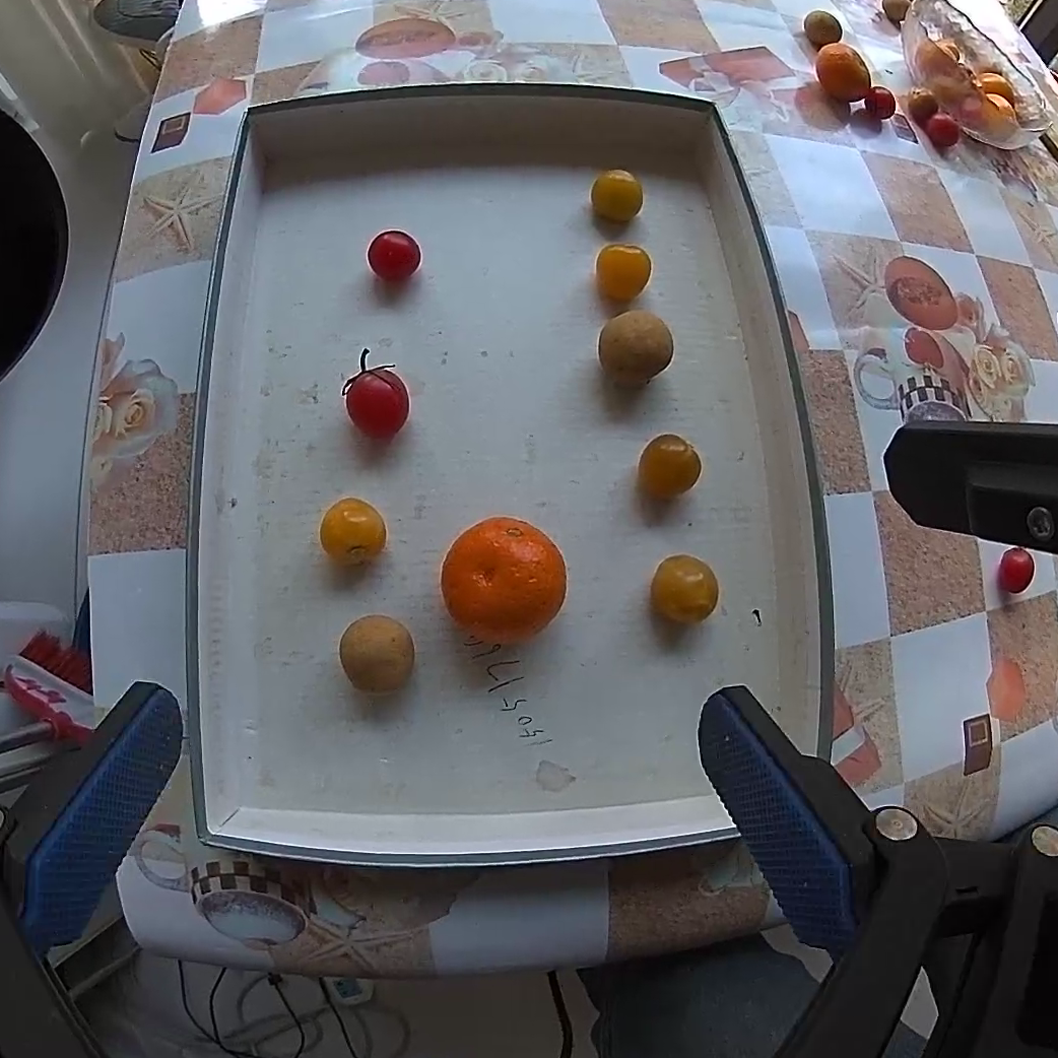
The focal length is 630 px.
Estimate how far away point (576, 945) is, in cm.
19.0
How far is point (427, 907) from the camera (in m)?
0.196
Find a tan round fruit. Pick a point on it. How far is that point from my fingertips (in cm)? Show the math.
Where the fingertips would meet: pixel (436, 671), depth ≈ 13.1 cm
Tan round fruit: pixel (378, 646), depth ≈ 19.2 cm
Forward = object depth - fingertip depth = 19.2 - 13.1 = 6.1 cm
Right of the fingertips ≈ -1.8 cm
Down from the fingertips ≈ 0.8 cm
Straight-line distance = √(forward² + right² + down²) = √(6.1² + (-1.8)² + 0.8²) = 6.4 cm
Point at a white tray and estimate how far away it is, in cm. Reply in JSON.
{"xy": [428, 774], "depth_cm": 20.4}
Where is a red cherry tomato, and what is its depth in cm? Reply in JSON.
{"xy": [394, 256], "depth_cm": 22.3}
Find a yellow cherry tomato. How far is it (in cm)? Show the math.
Position in the image: (349, 531)
Edges: (319, 531), (386, 531)
Size in pixels = 386 - 319 = 67 px
Physical size ≈ 2.2 cm
Distance from the camera = focal length × physical size / size in pixels = 630 × 2.2 / 67 = 20.7 cm
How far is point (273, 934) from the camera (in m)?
0.196
